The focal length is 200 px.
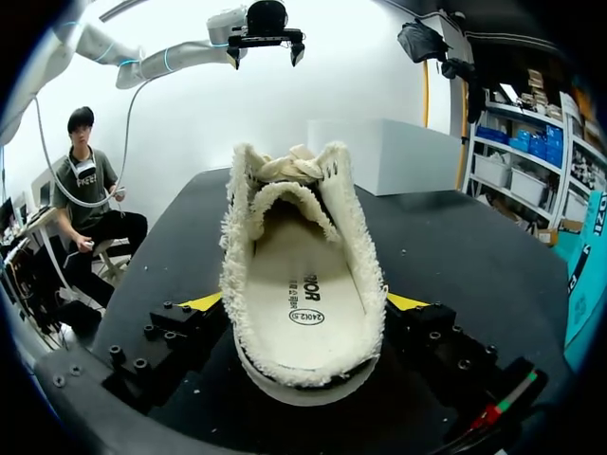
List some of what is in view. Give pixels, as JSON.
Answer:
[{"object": "laces", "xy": [289, 169]}, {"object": "insole", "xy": [301, 283]}]

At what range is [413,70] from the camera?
122.2cm

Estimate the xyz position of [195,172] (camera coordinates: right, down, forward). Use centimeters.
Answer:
(-83.4, -40.6, 132.3)

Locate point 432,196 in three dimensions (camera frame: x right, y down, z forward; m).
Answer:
(0.264, -0.060, 0.355)

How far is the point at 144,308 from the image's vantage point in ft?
0.369

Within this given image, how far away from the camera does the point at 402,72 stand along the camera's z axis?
1238mm

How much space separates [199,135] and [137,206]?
862 mm

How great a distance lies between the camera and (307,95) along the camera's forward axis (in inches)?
49.91

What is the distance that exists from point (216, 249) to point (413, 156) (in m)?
0.362

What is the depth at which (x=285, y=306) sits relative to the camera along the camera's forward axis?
89 millimetres

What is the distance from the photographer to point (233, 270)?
8.1 cm

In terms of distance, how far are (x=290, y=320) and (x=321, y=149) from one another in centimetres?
52.2

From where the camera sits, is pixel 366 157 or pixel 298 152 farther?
pixel 366 157

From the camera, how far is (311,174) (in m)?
0.174

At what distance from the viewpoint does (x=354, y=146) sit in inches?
15.09

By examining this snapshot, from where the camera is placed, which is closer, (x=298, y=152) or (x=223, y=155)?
(x=298, y=152)

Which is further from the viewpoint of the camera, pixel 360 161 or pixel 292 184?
pixel 360 161

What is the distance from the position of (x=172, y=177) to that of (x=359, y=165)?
1496 mm
